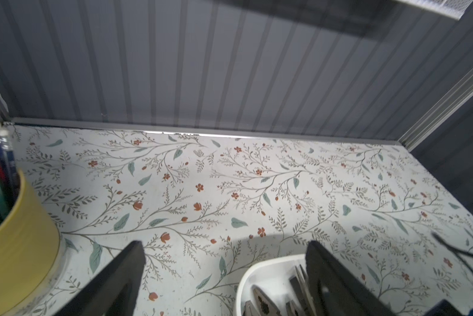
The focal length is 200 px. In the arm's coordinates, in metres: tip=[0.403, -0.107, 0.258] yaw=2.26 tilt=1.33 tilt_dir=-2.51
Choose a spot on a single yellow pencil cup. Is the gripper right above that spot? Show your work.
Single yellow pencil cup: pixel (13, 252)
Where the gripper would land: below the picture
Error right in the picture ≈ -0.163 m
Error up in the picture ≈ 0.033 m
Picture right, in the arm's axes = (cos(yaw), sin(yaw)) = (cos(2.26), sin(2.26)) = (-0.636, 0.772)
Picture up, in the arm's axes = (-sin(yaw), cos(yaw)) = (-0.772, -0.636)
Move = error right × picture right + error up × picture up = -0.163 × (-0.636, 0.772) + 0.033 × (-0.772, -0.636) = (0.078, -0.147) m
New position = tip + move = (0.403, -0.107) + (0.078, -0.147) = (0.481, -0.254) m
Length of the move = √(0.078² + (-0.147)²) = 0.166 m
Lined up (within 0.02 m)? 0.166 ≥ 0.02, so no
